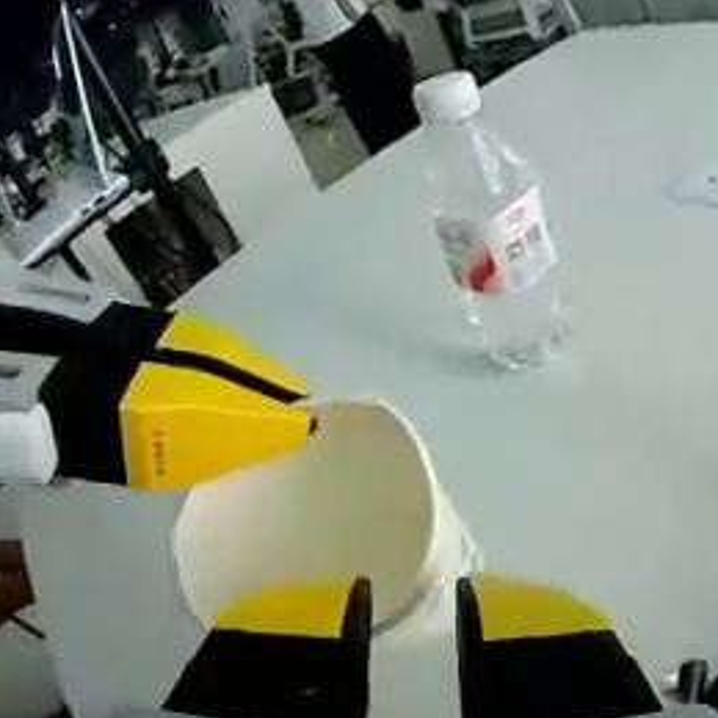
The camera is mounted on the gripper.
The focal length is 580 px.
### For a person standing opposite the camera and facing it, which side of the bottle at pixel (x=495, y=238) is the paper cup on from their point of view, left or right?
right

### Suppose the robot spins its wrist half a turn around the camera's viewing axis. Would the paper cup then appear right or left of the bottle at pixel (x=495, y=238)?
right

### If someone said the bottle at pixel (x=495, y=238) is farther from the camera than the paper cup, would they be right or wrong?
right

### If a sensor reports each object's distance from the lens in meters, which reading would be lower, the bottle at pixel (x=495, y=238) or the paper cup?
the paper cup

